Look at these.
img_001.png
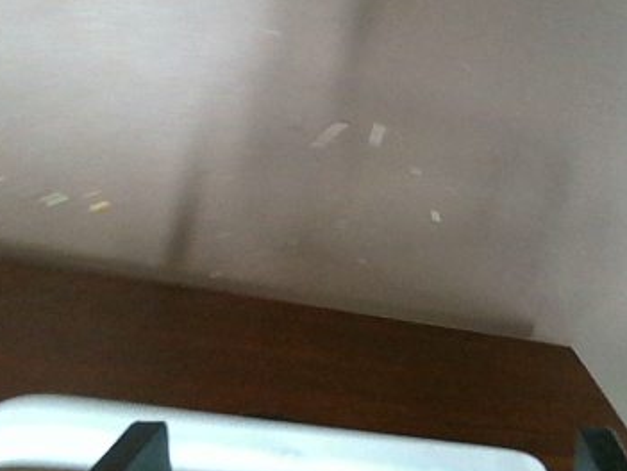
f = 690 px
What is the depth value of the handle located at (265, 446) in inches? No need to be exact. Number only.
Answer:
8
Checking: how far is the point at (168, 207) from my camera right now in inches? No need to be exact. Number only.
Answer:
13
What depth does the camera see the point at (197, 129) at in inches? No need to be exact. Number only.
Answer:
12
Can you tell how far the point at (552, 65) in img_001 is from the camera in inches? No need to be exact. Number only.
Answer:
12
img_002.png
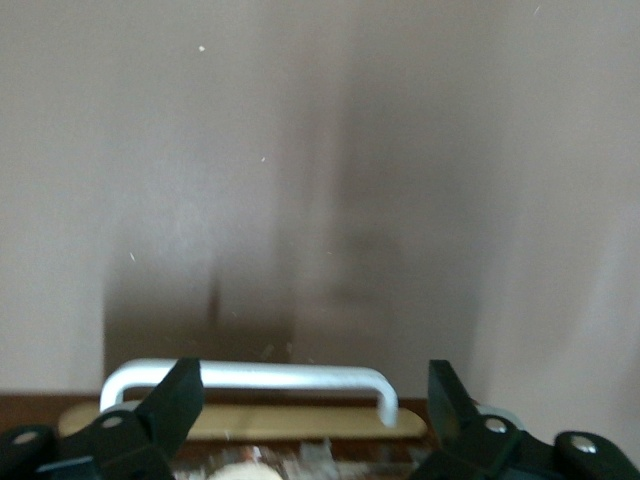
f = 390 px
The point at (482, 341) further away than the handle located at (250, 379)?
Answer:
Yep
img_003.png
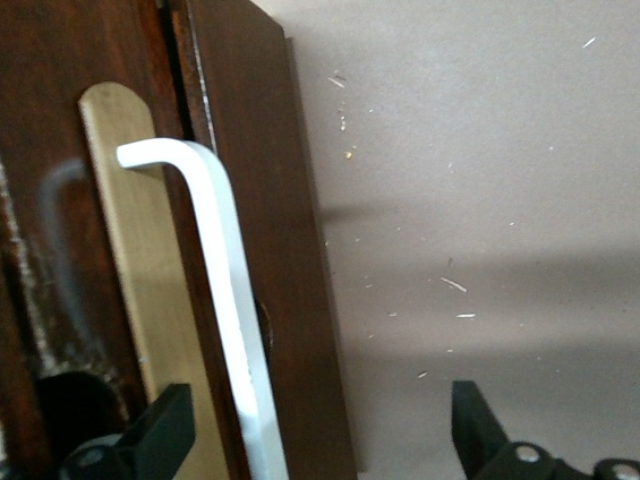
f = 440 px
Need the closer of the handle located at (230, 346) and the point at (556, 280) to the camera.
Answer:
handle located at (230, 346)
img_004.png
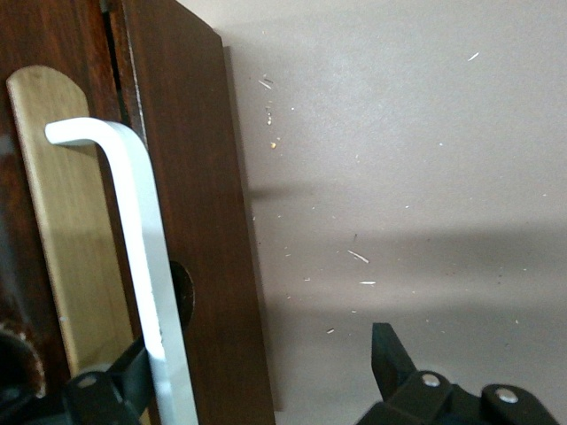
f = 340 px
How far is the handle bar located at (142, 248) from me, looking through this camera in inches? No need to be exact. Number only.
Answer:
4
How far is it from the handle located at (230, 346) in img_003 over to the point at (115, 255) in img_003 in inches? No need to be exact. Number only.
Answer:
2
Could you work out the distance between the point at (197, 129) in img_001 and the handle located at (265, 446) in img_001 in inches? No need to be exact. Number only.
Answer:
6
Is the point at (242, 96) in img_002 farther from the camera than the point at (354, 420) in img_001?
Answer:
Yep
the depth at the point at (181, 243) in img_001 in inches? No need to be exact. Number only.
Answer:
13
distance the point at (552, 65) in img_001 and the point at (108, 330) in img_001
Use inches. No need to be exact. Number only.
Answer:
9
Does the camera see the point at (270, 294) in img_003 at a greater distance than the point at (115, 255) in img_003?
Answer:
Yep
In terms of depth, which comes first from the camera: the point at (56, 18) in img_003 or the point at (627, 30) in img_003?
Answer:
point at (56, 18) in img_003
